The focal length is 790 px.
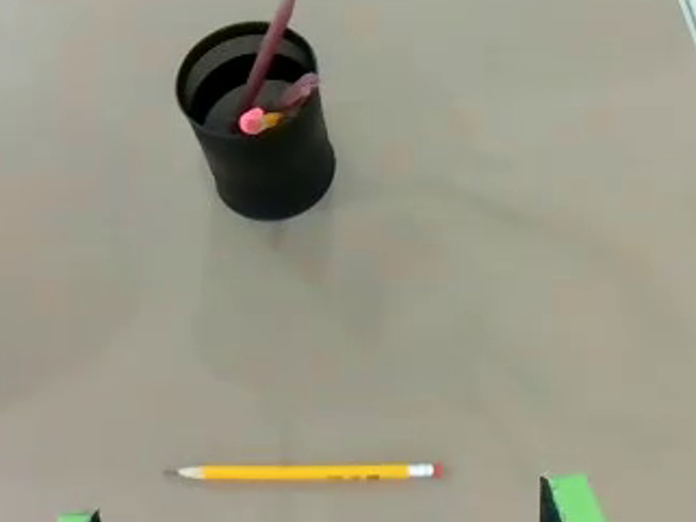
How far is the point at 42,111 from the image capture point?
0.57 meters

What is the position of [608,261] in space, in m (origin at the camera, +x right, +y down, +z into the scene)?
(0.164, -0.001, 0.480)

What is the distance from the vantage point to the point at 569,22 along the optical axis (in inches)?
22.04

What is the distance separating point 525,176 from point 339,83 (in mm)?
148

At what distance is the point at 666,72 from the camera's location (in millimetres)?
536

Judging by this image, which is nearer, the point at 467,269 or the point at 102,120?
the point at 467,269

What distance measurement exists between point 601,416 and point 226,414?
223mm

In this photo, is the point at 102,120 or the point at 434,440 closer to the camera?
the point at 434,440

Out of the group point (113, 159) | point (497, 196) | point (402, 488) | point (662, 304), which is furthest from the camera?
point (113, 159)

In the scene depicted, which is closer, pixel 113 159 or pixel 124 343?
pixel 124 343

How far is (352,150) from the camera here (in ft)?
1.73

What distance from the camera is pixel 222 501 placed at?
0.44 metres

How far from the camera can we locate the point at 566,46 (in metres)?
0.55

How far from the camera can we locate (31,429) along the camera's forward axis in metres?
0.47

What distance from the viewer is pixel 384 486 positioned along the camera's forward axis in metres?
0.43

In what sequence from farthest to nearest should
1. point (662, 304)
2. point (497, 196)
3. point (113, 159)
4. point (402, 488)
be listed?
point (113, 159)
point (497, 196)
point (662, 304)
point (402, 488)

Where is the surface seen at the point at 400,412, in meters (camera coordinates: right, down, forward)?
(0.031, 0.088, 0.452)

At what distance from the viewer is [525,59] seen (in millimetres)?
548

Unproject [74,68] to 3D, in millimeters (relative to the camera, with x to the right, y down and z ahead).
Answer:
(-213, -154, 582)

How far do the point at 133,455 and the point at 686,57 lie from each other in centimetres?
47.7

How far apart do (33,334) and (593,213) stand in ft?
1.23

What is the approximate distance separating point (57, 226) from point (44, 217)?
0.01 metres

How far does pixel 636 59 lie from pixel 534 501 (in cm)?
32.6
